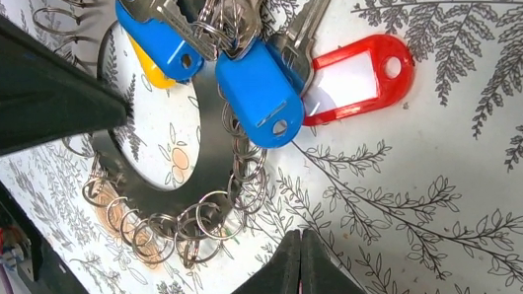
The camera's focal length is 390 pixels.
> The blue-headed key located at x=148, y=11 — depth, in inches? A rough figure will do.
6 inches.
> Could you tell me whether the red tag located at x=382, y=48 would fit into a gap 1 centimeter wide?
No.
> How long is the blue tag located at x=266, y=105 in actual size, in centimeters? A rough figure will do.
3 centimeters.
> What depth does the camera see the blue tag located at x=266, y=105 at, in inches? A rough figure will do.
5 inches.
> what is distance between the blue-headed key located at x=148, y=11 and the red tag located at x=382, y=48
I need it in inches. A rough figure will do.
4 inches.
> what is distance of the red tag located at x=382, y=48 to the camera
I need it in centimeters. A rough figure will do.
12 centimeters.
